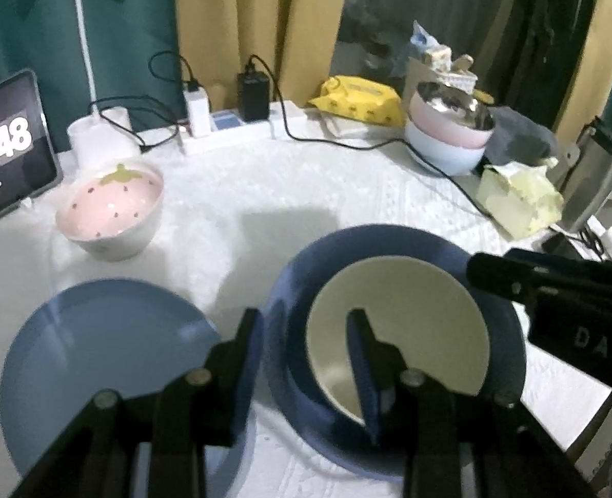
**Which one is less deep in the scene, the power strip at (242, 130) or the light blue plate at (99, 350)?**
light blue plate

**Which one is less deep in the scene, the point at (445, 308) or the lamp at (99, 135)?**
point at (445, 308)

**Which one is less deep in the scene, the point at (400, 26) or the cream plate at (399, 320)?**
cream plate at (399, 320)

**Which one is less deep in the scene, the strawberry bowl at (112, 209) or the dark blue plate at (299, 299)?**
dark blue plate

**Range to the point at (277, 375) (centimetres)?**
15.4

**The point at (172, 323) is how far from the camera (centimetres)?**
21.5

